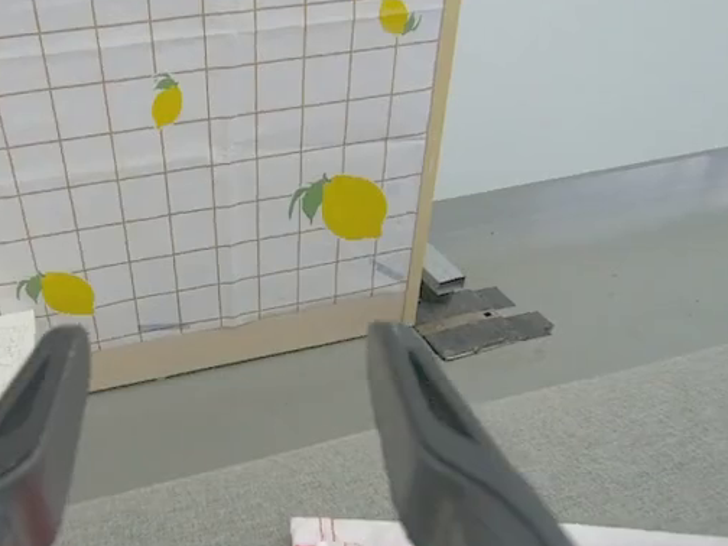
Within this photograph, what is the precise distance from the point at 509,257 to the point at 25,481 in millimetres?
1100

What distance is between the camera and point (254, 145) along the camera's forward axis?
727 millimetres

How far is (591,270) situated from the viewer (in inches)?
44.24

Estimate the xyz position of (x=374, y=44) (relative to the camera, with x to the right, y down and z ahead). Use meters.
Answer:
(0.008, -0.229, 0.727)

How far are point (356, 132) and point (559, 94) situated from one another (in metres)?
0.461

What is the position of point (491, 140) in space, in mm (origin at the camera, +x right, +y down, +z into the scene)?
(180, -197, 1109)

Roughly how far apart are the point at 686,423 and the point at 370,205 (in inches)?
20.16

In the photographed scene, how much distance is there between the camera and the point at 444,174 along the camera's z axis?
110.1cm

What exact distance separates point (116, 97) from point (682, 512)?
54.8 cm

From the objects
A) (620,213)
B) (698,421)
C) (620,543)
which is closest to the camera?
(620,543)

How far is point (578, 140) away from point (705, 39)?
0.228 meters

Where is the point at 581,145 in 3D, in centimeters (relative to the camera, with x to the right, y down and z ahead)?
(32.5, -19.9, 118.9)

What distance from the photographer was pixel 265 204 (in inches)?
30.31

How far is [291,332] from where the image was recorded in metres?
0.890

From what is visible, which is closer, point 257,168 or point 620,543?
point 620,543

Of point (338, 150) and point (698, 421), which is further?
point (338, 150)

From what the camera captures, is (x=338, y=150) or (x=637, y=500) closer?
(x=637, y=500)

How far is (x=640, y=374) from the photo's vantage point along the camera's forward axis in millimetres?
408

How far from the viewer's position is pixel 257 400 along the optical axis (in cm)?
84.7

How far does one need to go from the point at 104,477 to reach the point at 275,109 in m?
0.436

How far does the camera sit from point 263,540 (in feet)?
0.921

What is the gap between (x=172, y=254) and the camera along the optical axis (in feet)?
2.471

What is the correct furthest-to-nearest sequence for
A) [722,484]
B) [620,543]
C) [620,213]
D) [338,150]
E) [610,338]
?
[620,213] > [610,338] > [338,150] > [722,484] > [620,543]
